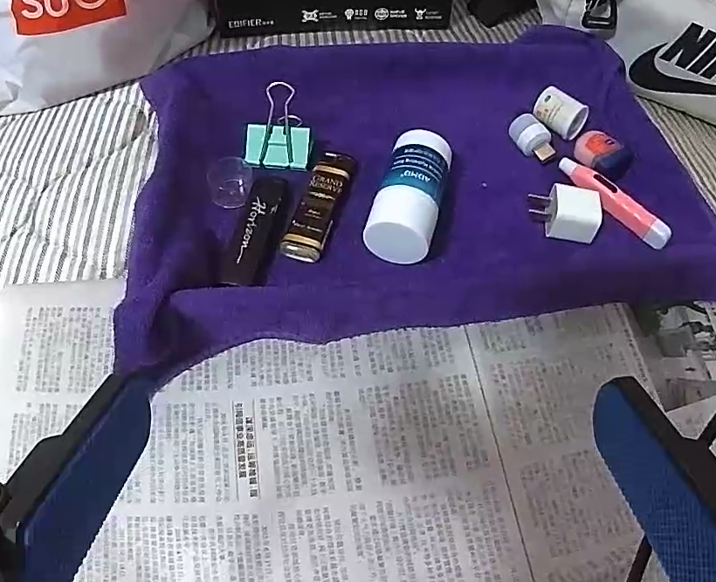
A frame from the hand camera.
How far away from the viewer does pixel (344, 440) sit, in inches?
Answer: 9.8in
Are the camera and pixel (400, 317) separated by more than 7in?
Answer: Yes
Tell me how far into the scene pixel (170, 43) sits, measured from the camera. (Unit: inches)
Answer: 15.5in
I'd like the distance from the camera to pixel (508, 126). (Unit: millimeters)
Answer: 365mm
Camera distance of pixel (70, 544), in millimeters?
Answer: 73mm
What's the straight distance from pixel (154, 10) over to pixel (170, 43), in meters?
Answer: 0.046m
